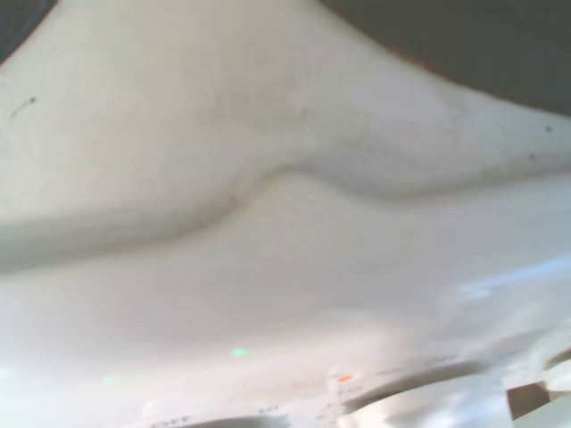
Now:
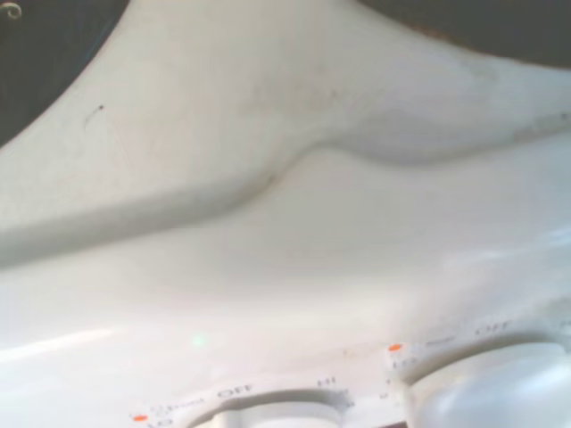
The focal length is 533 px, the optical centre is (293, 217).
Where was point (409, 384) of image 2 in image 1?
[352, 409]
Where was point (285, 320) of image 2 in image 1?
[241, 359]
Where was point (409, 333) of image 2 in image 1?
[362, 366]
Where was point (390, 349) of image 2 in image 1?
[340, 379]
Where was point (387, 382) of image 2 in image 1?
[328, 406]
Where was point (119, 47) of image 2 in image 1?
[59, 31]
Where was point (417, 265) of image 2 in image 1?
[384, 305]
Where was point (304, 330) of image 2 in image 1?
[259, 368]
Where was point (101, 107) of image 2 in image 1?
[32, 100]
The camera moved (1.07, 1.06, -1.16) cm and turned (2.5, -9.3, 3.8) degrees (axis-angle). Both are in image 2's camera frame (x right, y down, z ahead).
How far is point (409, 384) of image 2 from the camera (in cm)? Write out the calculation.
Match in image 1: (352, 409)
Lens distortion: small
Corrected for the turn = (352, 409) rotated by (-2.5, 9.3, -3.8) degrees = (458, 435)
Disparity in y = 435 − 384 = 51 px
Pixels from centre = 435 − 217 = 218 px
Depth = (focal length × move down − pixels from centre × move ahead) / disparity = (533 × 1.06 − 218 × (-1.16)) / 51 = (564.98 − (-252.88)) / 51 = 817.86 / 51 = 16.0 cm
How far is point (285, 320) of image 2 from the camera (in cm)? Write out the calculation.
Match in image 1: (241, 359)
Lens distortion: small
Corrected for the turn = (241, 359) rotated by (-2.5, 9.3, -3.8) degrees = (338, 384)
Disparity in y = 384 − 320 = 64 px
Pixels from centre = 384 − 217 = 167 px
Depth = (focal length × move down − pixels from centre × move ahead) / disparity = (533 × 1.06 − 167 × (-1.16)) / 64 = (564.98 − (-193.72)) / 64 = 758.7 / 64 = 11.9 cm
